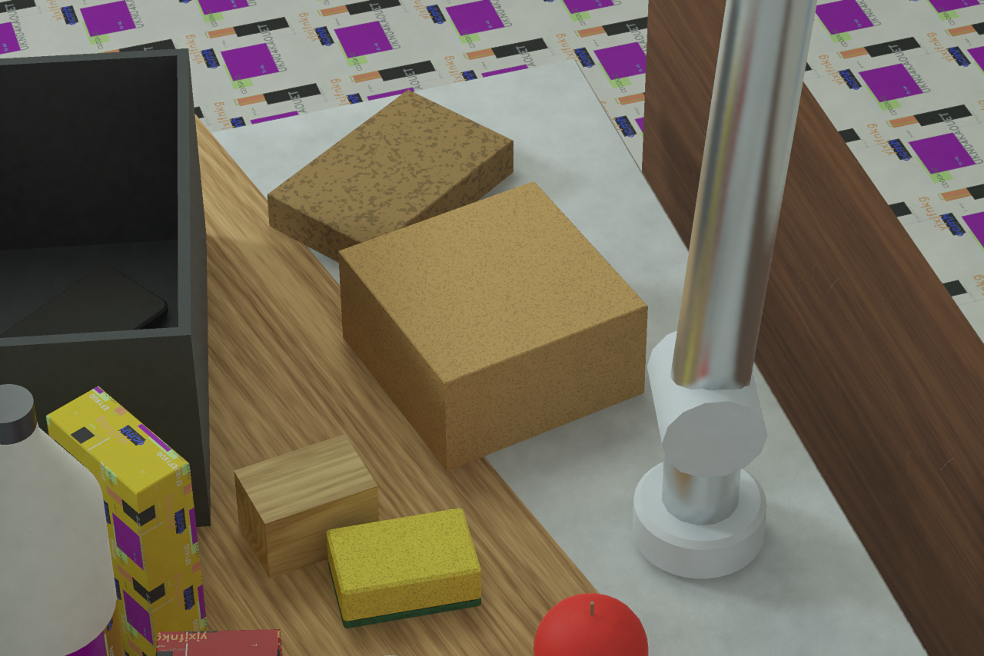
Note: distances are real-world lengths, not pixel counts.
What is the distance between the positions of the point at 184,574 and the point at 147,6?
212.1 cm

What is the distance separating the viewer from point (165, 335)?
172.8cm

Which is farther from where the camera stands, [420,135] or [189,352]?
[420,135]

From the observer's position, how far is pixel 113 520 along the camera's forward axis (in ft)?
5.473

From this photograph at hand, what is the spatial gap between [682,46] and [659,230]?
18.0 cm

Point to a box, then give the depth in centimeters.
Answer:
[493,323], 186.7 centimeters

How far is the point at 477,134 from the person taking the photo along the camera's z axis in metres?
2.100

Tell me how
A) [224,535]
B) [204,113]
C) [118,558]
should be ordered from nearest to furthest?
[118,558]
[224,535]
[204,113]

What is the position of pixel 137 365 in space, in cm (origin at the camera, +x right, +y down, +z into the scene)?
(-22.1, 2.3, 174.1)

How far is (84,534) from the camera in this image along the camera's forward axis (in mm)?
1512

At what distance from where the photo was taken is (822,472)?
6.788ft

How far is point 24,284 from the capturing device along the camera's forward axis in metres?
2.019

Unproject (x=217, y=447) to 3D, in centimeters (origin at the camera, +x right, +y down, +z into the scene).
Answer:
(-18.6, 8.1, 189.7)

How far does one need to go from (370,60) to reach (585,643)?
2025mm

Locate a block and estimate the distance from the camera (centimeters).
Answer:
(303,502), 178.6 centimeters

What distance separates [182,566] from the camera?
5.539ft

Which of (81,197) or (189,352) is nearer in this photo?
(189,352)

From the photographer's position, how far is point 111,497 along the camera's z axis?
1.654 m

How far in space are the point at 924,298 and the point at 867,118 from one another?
174.0cm
